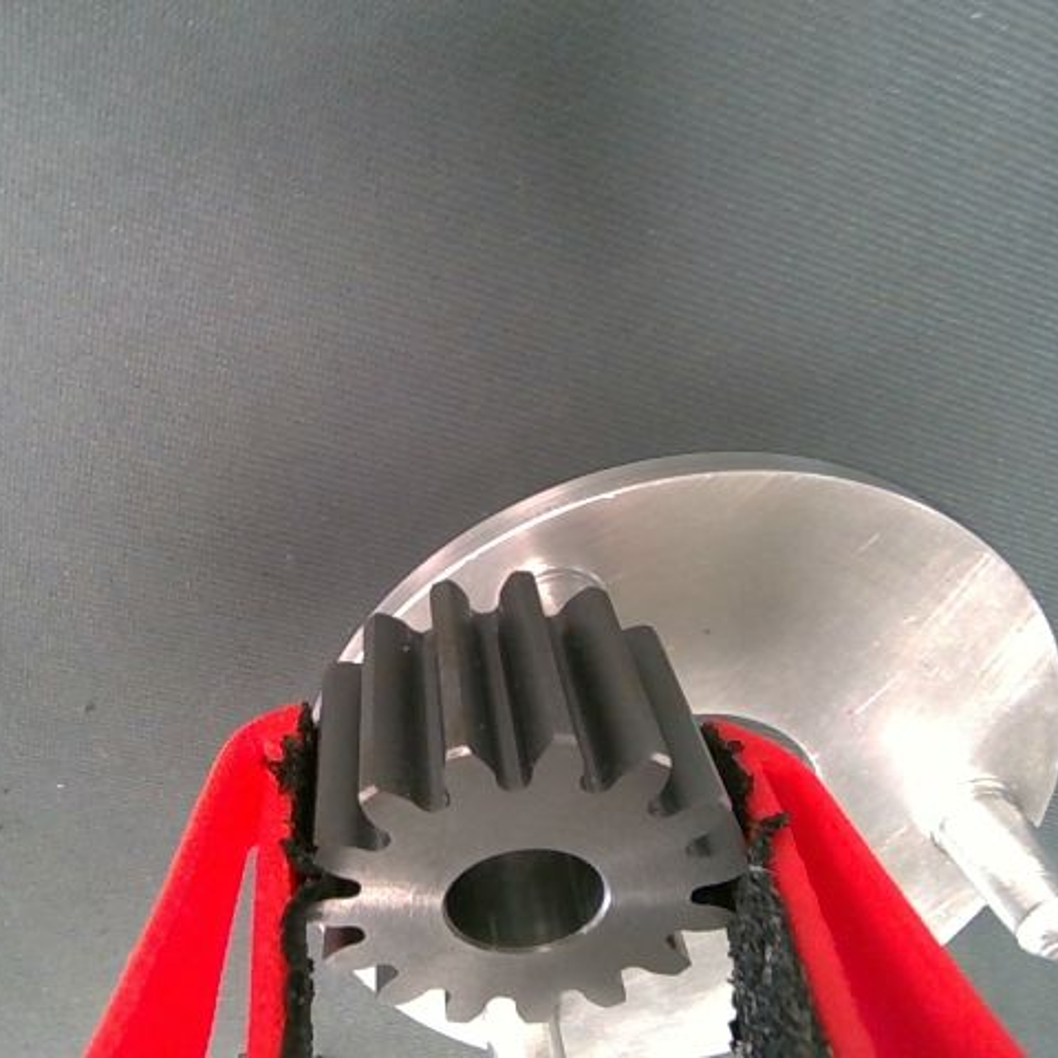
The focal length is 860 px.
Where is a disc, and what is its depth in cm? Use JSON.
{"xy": [851, 640], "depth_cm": 13.3}
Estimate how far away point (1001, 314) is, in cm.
12.3
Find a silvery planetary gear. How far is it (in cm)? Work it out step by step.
Pixel: (516, 827)
Endpoints: (313, 836), (725, 795)
Size in pixels = √((725 − 313)² + (836 − 795)²) = 414 px
True size ≈ 3.7 cm
Distance = focal length × true size / size in pixels = 860 × 3.7 / 414 = 7.7 cm
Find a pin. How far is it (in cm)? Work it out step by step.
Pixel: (1030, 878)
Endpoints: (984, 899), (1042, 848)
Size in pixels = √((1042 − 984)² + (899 − 848)²) = 77 px
True size ≈ 1.2 cm
Distance = focal length × true size / size in pixels = 860 × 1.2 / 77 = 13.4 cm
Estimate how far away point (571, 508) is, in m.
0.121
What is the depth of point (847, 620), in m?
0.131
